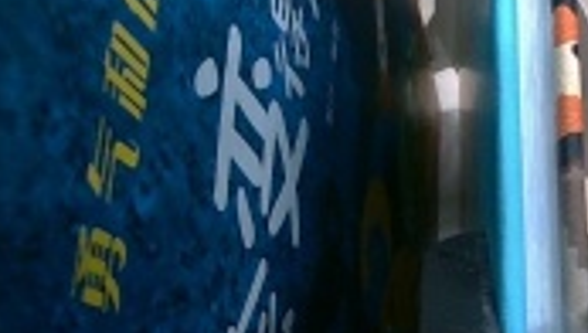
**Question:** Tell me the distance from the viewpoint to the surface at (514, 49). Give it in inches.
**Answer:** Around 3.4 in

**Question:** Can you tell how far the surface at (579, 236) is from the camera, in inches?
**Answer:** Around 3.1 in

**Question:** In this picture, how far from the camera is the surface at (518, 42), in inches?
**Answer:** Around 3.4 in

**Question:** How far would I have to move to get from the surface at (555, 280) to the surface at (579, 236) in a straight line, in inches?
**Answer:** Around 0.2 in

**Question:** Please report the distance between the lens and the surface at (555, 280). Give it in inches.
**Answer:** Around 3.1 in

